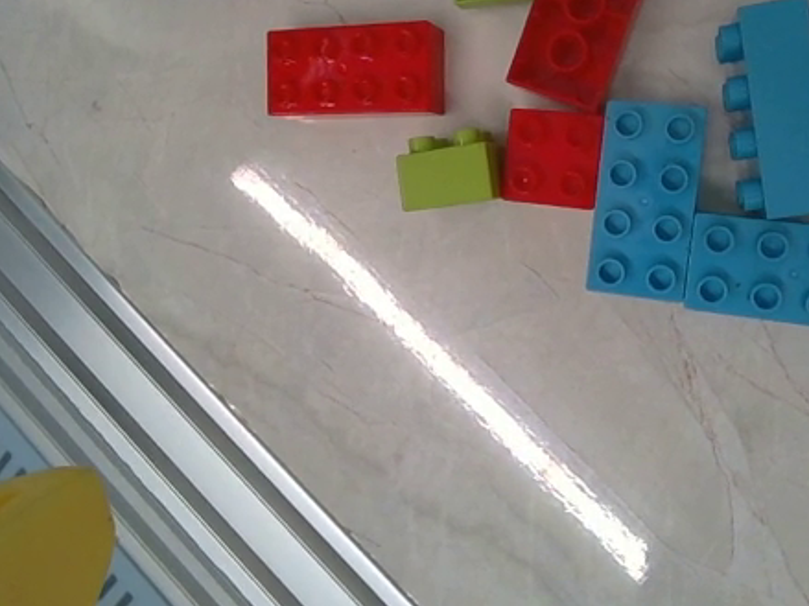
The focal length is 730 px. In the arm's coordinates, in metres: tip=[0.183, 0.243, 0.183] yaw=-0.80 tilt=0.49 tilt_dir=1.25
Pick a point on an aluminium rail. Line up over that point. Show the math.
Aluminium rail: pixel (152, 430)
Spot straight below the gripper: (580, 311)
Error right in the picture ≈ -0.187 m
Error up in the picture ≈ -0.058 m
Picture right, in the arm's axes = (cos(yaw), sin(yaw)) = (cos(-0.80), sin(-0.80)) = (0.697, -0.717)
Picture up, in the arm's axes = (-sin(yaw), cos(yaw)) = (0.717, 0.697)
Move = error right · picture right + error up · picture up = -0.187 · (0.697, -0.717) + (-0.058) · (0.717, 0.697) = (-0.172, 0.094) m
Target = tip + move = (0.183, 0.243) + (-0.172, 0.094) = (0.011, 0.337) m
Length of the move = √((-0.172)² + 0.094²) = 0.196 m
Lined up to begin with (within 0.02 m)? 0.196 ≥ 0.02, so no
